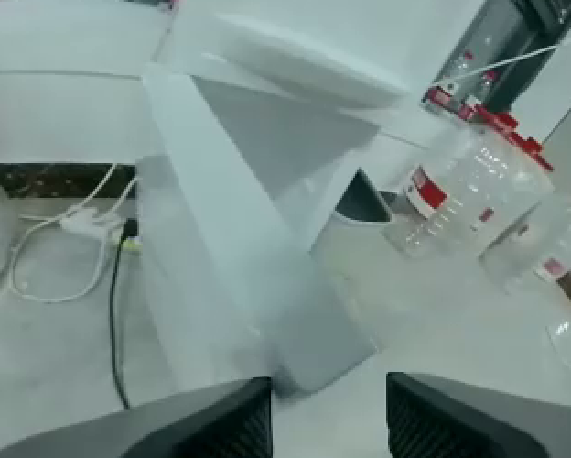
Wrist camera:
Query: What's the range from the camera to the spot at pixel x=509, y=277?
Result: Roughly 87.3 cm.
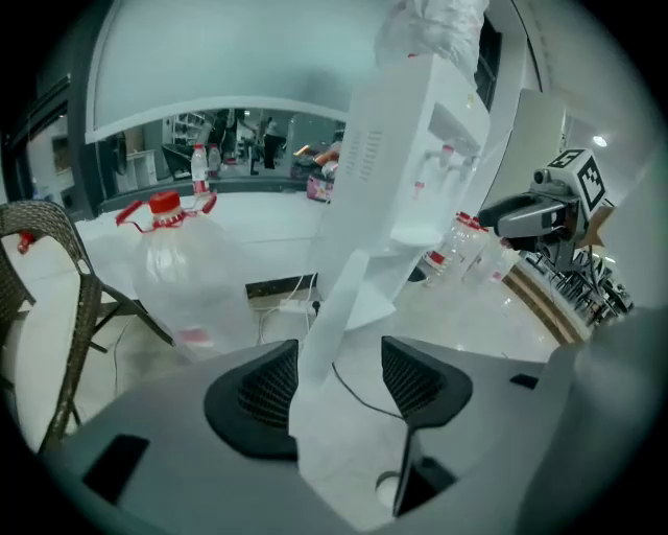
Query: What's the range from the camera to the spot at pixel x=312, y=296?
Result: Roughly 71.0 cm.
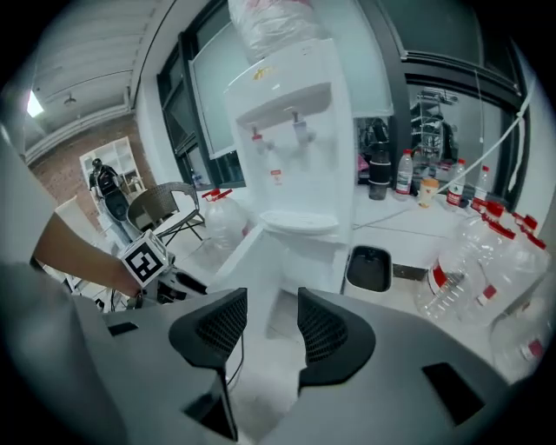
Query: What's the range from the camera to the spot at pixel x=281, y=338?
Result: Roughly 45.0 cm.
